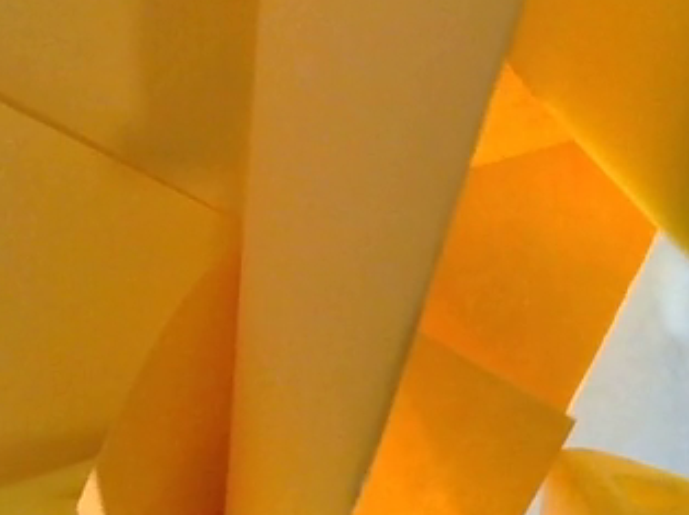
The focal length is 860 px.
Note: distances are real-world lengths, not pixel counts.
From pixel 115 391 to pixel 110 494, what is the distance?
0.045 feet

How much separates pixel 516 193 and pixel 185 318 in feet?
0.130

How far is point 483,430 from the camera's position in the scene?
8.8cm

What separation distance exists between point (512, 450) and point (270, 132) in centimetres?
4.0

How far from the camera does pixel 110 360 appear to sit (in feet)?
0.295

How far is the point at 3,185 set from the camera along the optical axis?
0.083 meters

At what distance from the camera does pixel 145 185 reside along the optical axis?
0.290 ft

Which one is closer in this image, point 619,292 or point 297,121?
point 297,121

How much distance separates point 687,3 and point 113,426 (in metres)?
0.067

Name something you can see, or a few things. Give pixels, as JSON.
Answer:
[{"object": "paper", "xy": [365, 141]}]

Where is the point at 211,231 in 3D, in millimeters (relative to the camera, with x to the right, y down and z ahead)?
(-14, -3, 92)

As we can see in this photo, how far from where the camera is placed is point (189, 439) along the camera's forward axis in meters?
0.088

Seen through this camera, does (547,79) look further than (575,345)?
No

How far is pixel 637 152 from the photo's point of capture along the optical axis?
71mm

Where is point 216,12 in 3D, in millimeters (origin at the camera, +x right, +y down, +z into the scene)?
(-13, -25, 88)

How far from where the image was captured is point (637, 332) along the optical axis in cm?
11.8

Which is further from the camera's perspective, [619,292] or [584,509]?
[619,292]

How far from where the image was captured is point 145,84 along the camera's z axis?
87 mm
